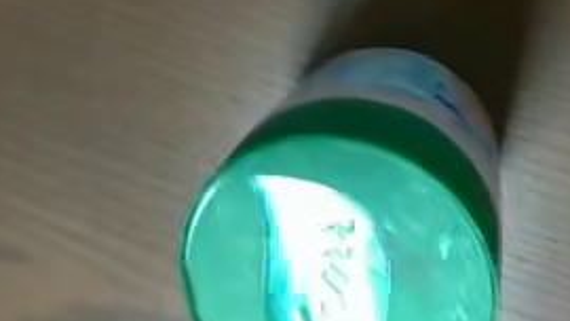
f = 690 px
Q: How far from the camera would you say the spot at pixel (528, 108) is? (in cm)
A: 19.9 cm.
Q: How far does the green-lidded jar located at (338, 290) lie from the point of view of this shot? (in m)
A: 0.134 m.
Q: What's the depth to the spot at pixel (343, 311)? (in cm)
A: 13.5 cm.
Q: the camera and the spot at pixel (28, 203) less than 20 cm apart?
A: No.
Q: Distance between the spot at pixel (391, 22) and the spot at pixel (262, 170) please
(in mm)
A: 88 mm.
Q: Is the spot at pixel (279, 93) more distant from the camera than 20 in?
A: No.
